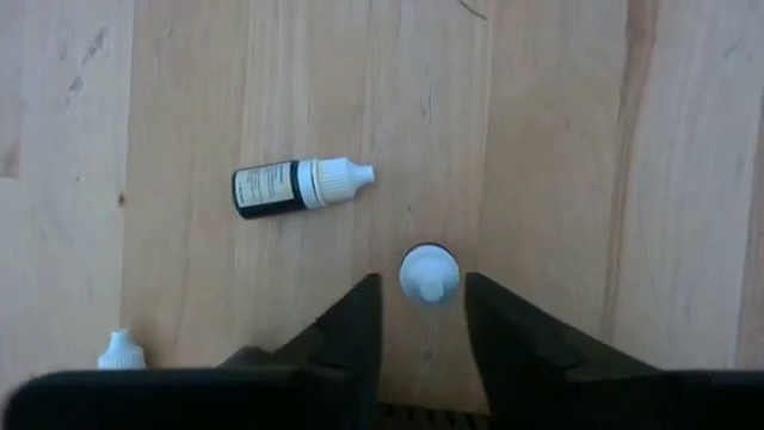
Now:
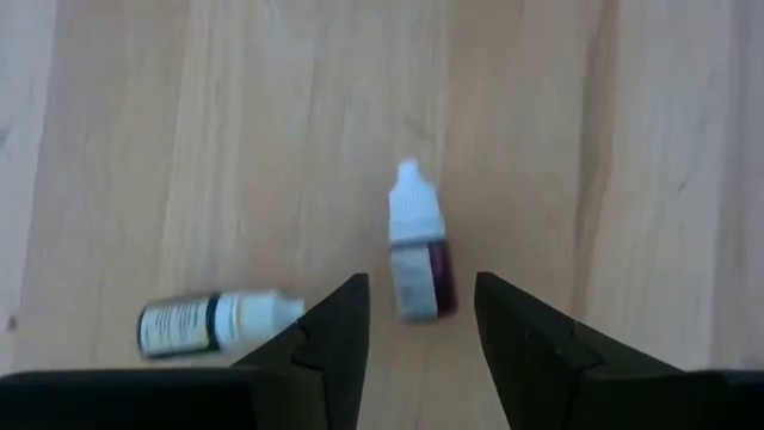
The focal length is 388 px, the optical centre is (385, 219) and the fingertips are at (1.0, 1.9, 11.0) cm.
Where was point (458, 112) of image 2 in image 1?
out of view
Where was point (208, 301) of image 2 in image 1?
[290, 164]
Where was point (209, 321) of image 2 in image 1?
[293, 179]
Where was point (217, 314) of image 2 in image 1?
[299, 173]
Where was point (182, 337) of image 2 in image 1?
[270, 192]
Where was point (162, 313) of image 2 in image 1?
[252, 173]
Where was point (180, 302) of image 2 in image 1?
[266, 165]
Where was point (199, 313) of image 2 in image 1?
[284, 172]
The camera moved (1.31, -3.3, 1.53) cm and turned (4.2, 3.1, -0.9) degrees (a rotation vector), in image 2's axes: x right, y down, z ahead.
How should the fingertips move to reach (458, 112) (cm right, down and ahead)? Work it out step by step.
Match in image 1: out of view, so can't triangulate
Estimated depth ≈ 12.5 cm
Right of the camera = (x - centre x) * depth / focal length = (458 - 385) * 12.5 / 388 = 2.4 cm
Down from the camera = (y - centre y) * depth / focal length = (112 - 219) * 12.5 / 388 = -3.4 cm
From the fingertips = (right, down, depth) - fingertips = (2.4, -3.4, 12.5) - (1.0, 1.9, 11.0) = (1.4, -5.3, 1.5) cm
Between the fingers? no
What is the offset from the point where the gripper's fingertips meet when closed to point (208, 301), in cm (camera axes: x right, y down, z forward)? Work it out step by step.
Match in image 1: (290, 164)
Lens distortion: small
With the camera's turn undone = (290, 164) rotated by (-4.2, -3.1, 0.9) degrees = (269, 191)
Parallax in y = 191 - 301 = -110 px
Pixels from centre = 191 - 219 = -28 px
Depth = (focal length * move down - pixels from centre * move ahead) / parallax = (388 * (-3.3) - (-28) * 1.53) / (-110) = (-1280.4 - (-42.84)) / (-110) = -1237.56 / (-110) = 11.3 cm
Right of the camera = (x - centre x) * depth / focal length = (208 - 385) * 11.3 / 388 = -5.2 cm
Down from the camera = (y - centre y) * depth / focal length = (301 - 219) * 11.3 / 388 = 2.4 cm
From the fingertips = (right, down, depth) - fingertips = (-5.2, 2.4, 11.3) - (1.0, 1.9, 11.0) = (-6.2, 0.5, 0.3) cm
Between the fingers? no
